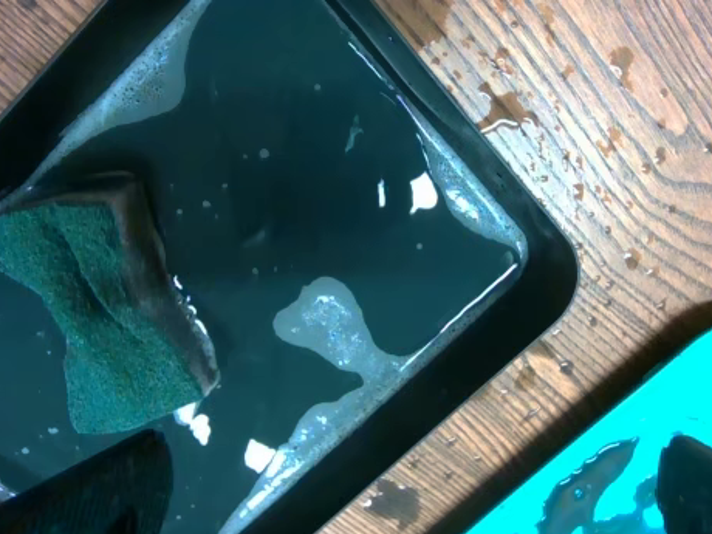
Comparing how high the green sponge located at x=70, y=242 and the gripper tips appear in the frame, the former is higher.
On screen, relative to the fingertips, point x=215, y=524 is lower.
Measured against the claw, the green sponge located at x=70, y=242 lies left.
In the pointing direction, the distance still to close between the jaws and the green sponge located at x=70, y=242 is 9 centimetres.
